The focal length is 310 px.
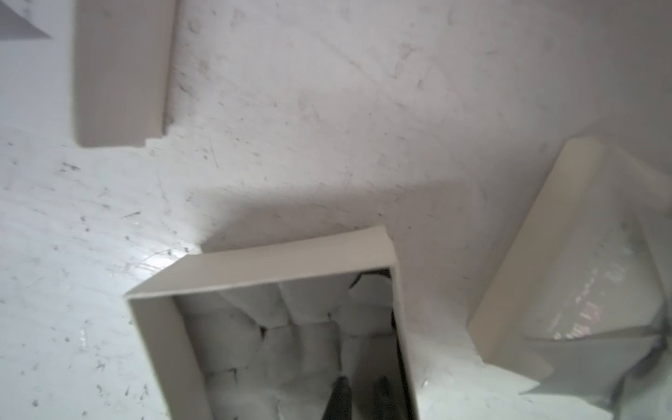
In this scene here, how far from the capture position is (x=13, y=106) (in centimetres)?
7.4

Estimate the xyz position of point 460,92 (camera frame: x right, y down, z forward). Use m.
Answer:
(0.041, -0.036, 0.099)

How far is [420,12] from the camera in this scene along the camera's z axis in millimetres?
95

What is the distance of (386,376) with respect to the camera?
0.100 meters

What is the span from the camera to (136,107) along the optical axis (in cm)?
9.0

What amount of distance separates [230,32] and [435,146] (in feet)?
0.238

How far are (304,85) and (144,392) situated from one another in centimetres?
12.6

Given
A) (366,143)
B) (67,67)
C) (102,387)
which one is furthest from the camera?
(102,387)

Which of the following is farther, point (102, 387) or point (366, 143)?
point (102, 387)

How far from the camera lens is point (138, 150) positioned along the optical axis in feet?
0.359

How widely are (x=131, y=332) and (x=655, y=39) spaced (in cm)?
20.3

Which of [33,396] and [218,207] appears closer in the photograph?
[218,207]

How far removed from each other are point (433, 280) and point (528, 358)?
37 millimetres

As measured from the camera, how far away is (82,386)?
0.130 metres

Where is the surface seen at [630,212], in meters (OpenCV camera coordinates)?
(0.084, 0.001, 0.083)

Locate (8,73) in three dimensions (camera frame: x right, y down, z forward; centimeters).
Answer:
(-6.8, -2.7, 7.2)

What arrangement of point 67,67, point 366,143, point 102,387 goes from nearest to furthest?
point 67,67, point 366,143, point 102,387

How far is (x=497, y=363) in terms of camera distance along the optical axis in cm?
9.8

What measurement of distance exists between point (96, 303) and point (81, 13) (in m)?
0.093

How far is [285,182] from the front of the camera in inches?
4.26

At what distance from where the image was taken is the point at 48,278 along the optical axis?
0.121m

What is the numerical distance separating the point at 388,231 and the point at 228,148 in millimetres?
60

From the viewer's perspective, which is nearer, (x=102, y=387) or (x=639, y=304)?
(x=639, y=304)
